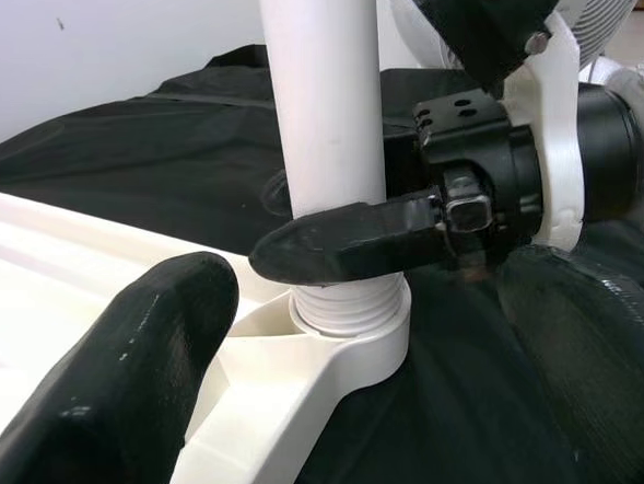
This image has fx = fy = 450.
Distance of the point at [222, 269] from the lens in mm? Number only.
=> 92
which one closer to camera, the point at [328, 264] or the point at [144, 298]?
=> point at [144, 298]
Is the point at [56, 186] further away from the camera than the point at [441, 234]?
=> yes
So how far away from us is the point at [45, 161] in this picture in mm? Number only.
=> 463
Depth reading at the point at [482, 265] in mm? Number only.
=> 141
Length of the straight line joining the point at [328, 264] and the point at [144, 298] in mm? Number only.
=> 73
